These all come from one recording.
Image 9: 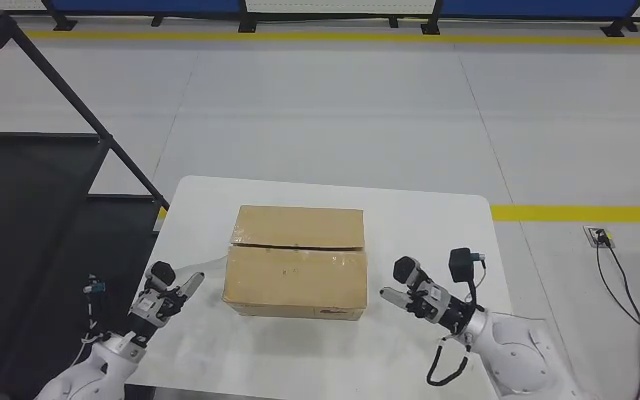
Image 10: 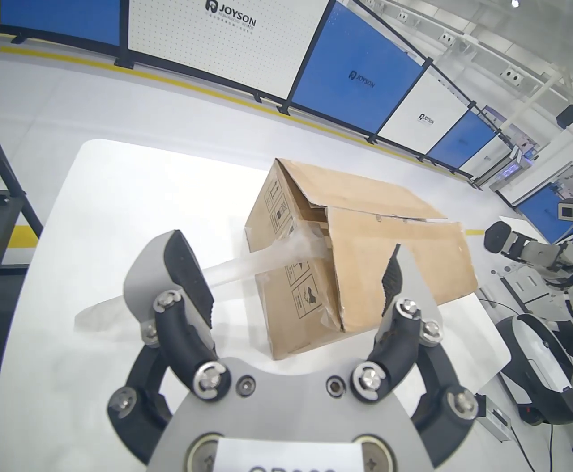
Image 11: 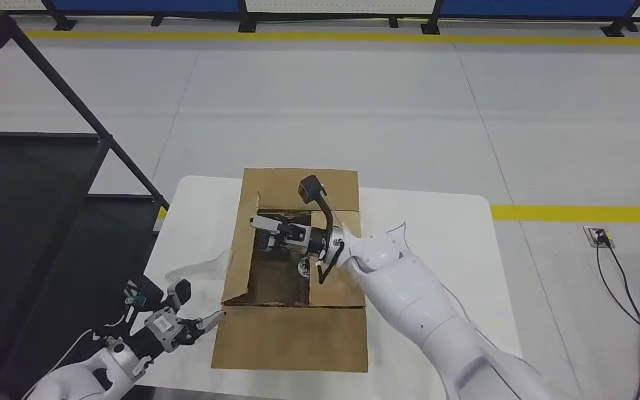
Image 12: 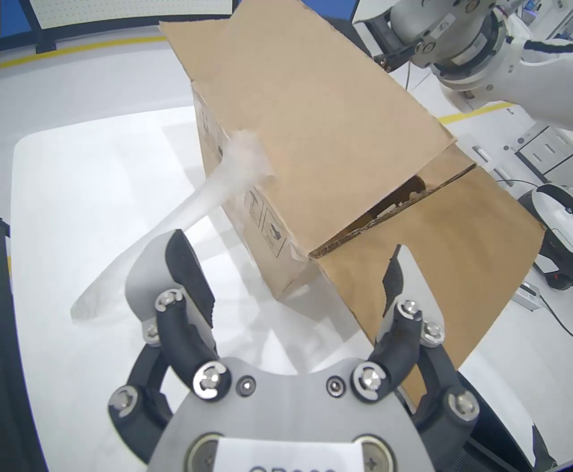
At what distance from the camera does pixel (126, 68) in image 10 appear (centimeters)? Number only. 156.6
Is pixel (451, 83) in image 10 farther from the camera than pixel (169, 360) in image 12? Yes.
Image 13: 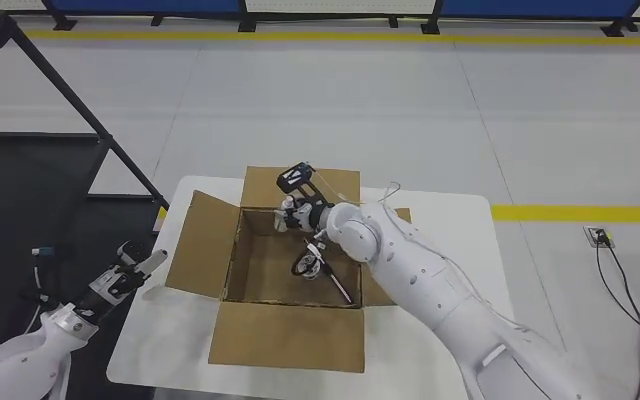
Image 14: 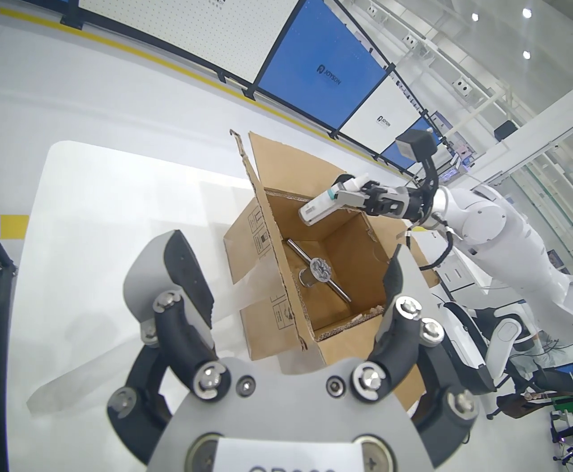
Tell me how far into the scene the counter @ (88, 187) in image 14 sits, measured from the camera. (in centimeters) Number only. 33.3
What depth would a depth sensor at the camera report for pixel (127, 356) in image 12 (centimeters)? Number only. 23.3
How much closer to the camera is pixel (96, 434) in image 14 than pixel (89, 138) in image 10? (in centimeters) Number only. 84.4
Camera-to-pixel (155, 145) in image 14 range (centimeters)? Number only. 120.3
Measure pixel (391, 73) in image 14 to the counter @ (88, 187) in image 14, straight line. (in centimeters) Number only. 328.6
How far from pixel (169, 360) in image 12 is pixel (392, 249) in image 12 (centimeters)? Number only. 16.9
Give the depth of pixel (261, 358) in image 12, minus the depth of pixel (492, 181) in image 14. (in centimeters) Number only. -435.1
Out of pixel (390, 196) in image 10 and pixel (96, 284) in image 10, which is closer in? pixel (96, 284) in image 10
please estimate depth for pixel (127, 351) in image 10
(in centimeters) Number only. 23.5
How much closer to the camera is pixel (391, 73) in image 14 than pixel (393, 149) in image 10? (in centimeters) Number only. 73.8
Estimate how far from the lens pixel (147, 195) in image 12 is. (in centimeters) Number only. 32.9
